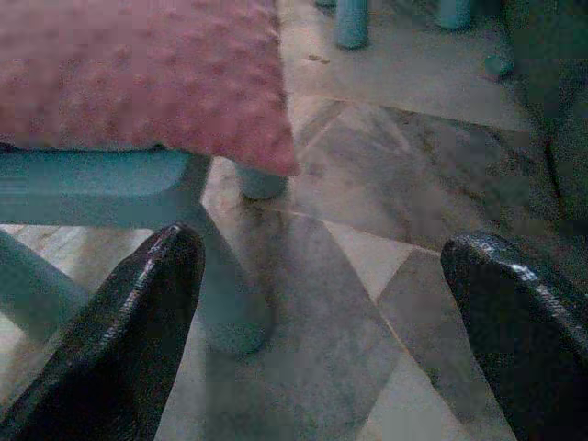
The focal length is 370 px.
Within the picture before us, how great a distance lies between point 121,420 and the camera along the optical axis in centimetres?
6.2

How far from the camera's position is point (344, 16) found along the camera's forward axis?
34.72 inches

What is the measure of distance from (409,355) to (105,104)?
458mm

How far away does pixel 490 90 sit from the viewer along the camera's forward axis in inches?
31.93

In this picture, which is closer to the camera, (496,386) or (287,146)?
(496,386)

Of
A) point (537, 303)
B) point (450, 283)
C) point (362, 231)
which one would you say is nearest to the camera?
point (537, 303)

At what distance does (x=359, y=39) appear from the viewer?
0.916 m

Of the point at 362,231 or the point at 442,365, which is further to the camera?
the point at 362,231

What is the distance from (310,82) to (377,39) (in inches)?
9.42

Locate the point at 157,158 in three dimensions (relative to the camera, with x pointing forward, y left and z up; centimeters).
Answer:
(27.1, 10.0, 4.8)

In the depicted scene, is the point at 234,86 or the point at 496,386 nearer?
the point at 496,386

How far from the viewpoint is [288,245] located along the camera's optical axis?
61.4 centimetres

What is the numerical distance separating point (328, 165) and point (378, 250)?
20.8 cm

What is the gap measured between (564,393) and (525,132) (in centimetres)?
82.4

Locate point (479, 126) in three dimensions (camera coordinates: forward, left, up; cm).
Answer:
(75.6, -38.1, 20.2)

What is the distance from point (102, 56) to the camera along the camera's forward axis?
226mm

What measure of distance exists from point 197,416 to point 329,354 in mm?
187

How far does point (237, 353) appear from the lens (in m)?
0.498

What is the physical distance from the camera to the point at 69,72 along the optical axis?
0.227 m

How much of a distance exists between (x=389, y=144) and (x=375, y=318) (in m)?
0.367

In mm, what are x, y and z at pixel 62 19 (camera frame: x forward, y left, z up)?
(228, 144, 128)

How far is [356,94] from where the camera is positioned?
2.719 ft

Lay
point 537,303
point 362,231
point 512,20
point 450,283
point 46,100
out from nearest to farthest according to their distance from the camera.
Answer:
point 537,303
point 450,283
point 46,100
point 362,231
point 512,20
